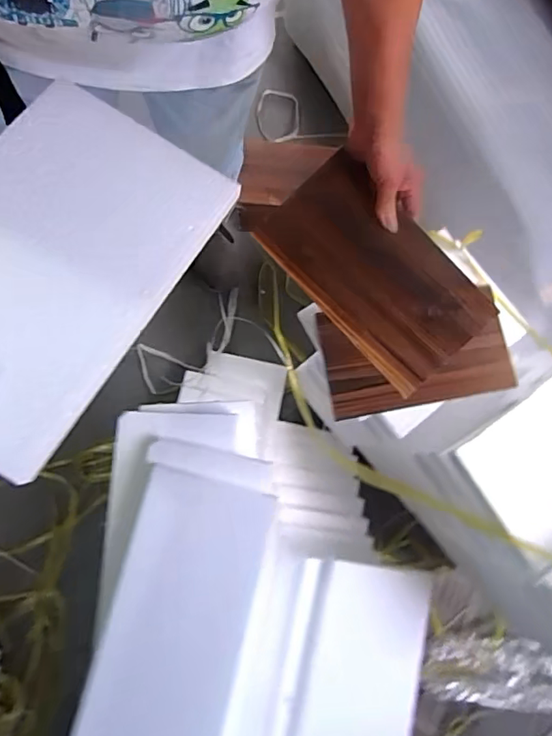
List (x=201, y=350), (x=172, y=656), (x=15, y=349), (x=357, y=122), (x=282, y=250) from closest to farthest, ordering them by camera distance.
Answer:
1. (x=15, y=349)
2. (x=357, y=122)
3. (x=282, y=250)
4. (x=172, y=656)
5. (x=201, y=350)

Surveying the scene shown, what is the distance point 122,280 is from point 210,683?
0.56m

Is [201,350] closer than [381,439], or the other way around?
[381,439]

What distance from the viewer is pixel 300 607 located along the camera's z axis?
2.969 ft

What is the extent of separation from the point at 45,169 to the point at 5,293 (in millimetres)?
97

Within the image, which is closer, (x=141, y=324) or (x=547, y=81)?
(x=141, y=324)

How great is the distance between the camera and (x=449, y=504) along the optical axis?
827 mm

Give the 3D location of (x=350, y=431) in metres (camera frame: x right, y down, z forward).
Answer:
(0.135, 0.097, 0.944)

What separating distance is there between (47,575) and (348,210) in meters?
0.97

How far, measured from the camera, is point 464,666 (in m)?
1.15

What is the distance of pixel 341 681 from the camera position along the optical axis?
937 millimetres

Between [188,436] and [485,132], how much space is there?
81.9cm

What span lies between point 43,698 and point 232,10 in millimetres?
1347

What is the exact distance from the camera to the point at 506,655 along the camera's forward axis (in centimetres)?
122.7

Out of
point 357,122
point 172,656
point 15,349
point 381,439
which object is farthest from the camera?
point 381,439

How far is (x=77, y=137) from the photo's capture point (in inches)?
14.68

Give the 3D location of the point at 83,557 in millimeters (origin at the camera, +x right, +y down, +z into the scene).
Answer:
(-383, 353, 1155)

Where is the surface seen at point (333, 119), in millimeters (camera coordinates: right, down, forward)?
(143, -621, 1157)

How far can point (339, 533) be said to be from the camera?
1.05 metres

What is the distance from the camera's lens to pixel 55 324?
1.200ft

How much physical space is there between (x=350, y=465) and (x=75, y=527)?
0.57 meters

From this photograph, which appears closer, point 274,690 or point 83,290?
point 83,290

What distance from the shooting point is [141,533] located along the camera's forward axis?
744mm
